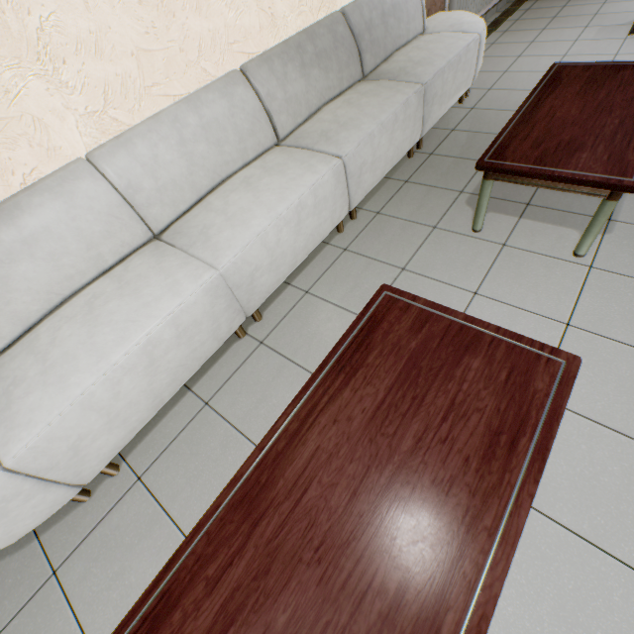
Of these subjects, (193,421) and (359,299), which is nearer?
(193,421)

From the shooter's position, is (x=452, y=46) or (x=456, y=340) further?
(x=452, y=46)

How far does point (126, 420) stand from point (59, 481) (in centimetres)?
36

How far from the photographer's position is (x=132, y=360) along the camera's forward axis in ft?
4.97

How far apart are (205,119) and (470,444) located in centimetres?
231

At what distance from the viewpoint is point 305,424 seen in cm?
117

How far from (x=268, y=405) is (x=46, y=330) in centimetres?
121

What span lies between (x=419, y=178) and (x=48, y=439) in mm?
3135

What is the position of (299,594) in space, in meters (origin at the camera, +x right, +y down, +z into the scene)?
(-0.05, 0.77, 0.88)

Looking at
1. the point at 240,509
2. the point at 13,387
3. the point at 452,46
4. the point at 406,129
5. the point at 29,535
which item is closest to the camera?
the point at 240,509

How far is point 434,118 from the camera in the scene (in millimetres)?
3043

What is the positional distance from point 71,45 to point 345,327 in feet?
6.77

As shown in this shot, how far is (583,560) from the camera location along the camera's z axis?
119 cm

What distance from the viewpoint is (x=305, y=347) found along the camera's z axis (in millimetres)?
2021

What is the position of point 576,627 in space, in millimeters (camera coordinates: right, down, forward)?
(897, 1075, 1098)

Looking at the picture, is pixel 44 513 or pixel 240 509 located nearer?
pixel 240 509

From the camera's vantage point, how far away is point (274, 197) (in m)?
2.00

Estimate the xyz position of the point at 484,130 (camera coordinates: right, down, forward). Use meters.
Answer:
(1.68, -1.86, 3.17)

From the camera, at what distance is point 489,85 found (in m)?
3.74

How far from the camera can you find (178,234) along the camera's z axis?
6.43ft

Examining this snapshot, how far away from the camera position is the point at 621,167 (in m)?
1.66

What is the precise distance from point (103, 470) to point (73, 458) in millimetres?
264

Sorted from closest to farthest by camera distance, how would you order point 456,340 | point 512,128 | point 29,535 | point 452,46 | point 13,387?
1. point 456,340
2. point 13,387
3. point 29,535
4. point 512,128
5. point 452,46
